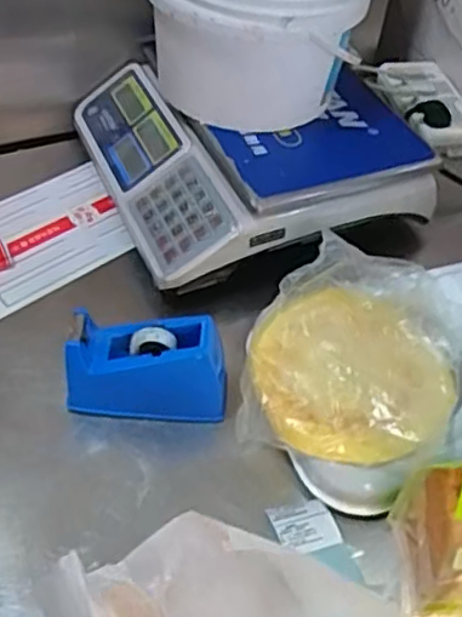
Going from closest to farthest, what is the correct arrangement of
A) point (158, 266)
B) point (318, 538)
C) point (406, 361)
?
point (318, 538)
point (406, 361)
point (158, 266)

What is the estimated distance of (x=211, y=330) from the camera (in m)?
0.646

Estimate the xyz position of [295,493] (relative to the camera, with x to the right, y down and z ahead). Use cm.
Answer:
(5.4, 15.6, 63.9)

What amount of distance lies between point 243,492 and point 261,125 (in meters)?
0.377

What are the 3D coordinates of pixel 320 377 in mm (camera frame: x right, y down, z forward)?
(78, 60, 650)

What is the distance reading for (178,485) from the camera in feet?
2.103

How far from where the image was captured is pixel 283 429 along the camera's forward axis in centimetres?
63.1

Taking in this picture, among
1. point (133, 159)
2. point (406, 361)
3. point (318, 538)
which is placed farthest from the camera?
point (133, 159)

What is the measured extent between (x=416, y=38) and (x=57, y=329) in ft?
2.355

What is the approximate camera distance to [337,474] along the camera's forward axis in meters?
0.616

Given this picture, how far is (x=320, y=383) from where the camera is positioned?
0.640m

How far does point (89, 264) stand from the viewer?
799 mm

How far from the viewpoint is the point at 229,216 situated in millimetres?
725

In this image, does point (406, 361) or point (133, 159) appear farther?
point (133, 159)

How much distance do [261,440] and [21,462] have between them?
0.675 feet

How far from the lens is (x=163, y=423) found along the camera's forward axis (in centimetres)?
67.6

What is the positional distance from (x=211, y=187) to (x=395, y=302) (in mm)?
222

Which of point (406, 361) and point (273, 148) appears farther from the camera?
point (273, 148)

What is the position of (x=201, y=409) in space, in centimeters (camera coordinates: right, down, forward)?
(-2.6, 9.0, 67.1)

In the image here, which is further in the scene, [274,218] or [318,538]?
[274,218]

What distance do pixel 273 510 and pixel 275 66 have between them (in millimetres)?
416

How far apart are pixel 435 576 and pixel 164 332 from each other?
280 millimetres

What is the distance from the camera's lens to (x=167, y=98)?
0.807m
